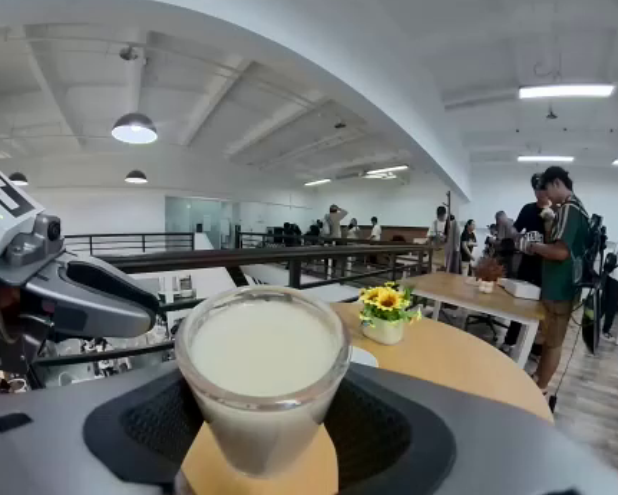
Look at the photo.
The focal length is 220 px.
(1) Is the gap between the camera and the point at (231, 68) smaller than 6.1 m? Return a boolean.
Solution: true
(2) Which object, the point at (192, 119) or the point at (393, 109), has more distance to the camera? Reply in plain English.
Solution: I'd go with the point at (192, 119).
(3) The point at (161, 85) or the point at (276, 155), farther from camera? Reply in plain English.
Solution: The point at (276, 155) is further away.
